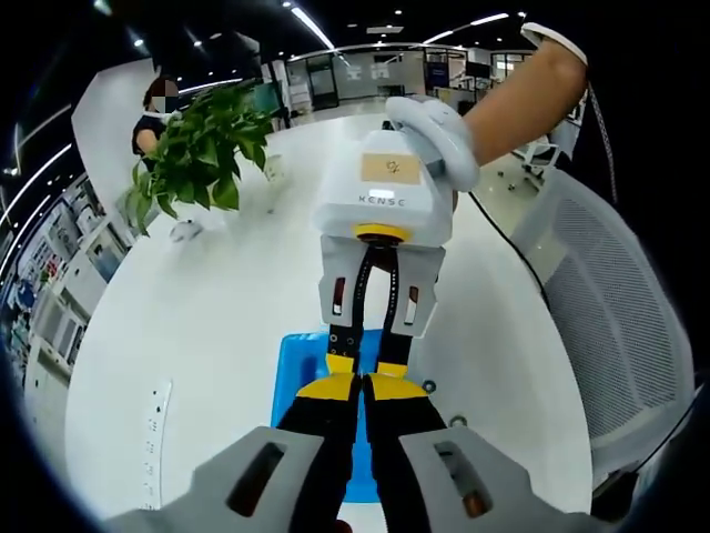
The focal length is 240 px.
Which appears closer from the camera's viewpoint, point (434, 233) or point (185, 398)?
point (434, 233)

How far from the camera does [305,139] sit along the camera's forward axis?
1013 mm

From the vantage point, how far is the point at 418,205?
94mm

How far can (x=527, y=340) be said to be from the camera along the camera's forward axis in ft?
0.770

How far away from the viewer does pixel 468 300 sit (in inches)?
11.57

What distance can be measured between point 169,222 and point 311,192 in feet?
1.922

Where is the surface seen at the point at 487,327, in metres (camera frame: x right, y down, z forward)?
(0.163, 0.076, 0.261)

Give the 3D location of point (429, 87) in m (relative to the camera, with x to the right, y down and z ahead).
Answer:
(1.645, -4.245, 4.140)

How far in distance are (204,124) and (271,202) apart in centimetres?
27.4

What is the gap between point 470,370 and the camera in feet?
0.748

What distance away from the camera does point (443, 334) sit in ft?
0.873

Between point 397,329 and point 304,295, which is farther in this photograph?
point 304,295

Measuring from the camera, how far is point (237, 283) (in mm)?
374

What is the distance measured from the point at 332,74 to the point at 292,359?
19.746 ft

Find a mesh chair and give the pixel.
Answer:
[620, 334]

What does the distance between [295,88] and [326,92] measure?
0.769 metres

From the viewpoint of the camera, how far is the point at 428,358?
249 mm

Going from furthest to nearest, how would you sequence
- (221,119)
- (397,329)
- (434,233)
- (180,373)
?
(221,119) > (180,373) > (397,329) > (434,233)
